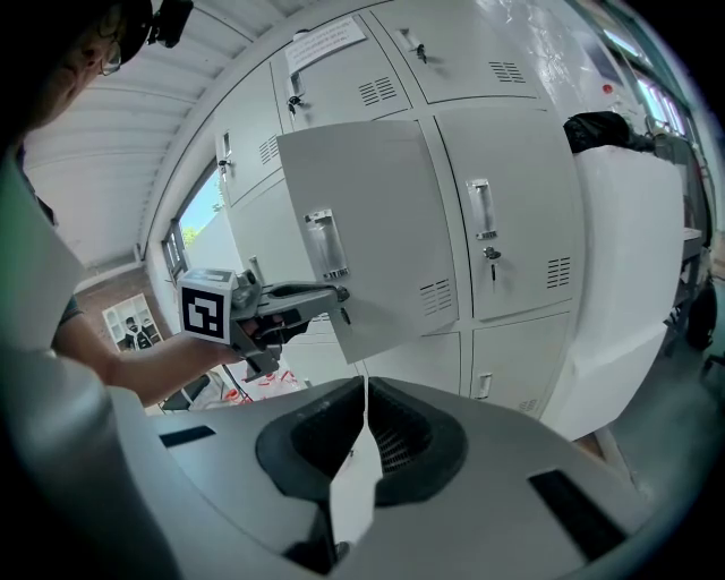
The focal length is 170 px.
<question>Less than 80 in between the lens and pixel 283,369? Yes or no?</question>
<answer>Yes.</answer>
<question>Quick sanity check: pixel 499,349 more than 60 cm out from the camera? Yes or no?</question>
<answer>No.</answer>
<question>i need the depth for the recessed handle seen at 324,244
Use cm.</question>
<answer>About 26.3 cm.</answer>
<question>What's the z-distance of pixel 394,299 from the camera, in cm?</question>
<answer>About 32.0 cm.</answer>
